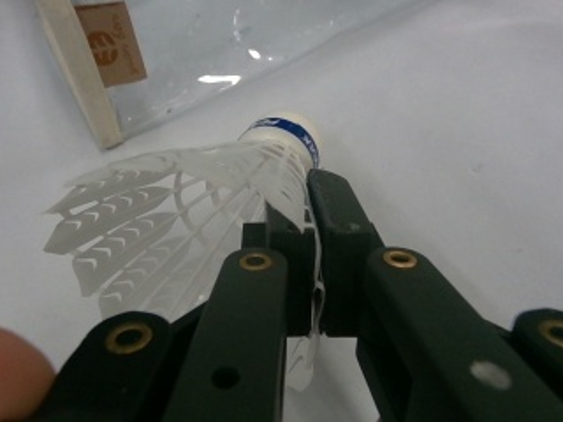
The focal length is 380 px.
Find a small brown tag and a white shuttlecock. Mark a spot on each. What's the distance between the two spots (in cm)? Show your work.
Small brown tag: at (104, 18), depth ≈ 13.6 cm
White shuttlecock: at (155, 211), depth ≈ 13.7 cm
Difference across the image ≈ 7.2 cm
Depth difference = 13.7 - 13.6 = 0.1 cm
Straight-line distance = sqrt(difference across the image^2 + depth difference^2) = sqrt(7.2^2 + 0.1^2) = 7.2 cm
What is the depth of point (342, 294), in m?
0.08
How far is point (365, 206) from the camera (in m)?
0.14
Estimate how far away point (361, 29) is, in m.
0.20
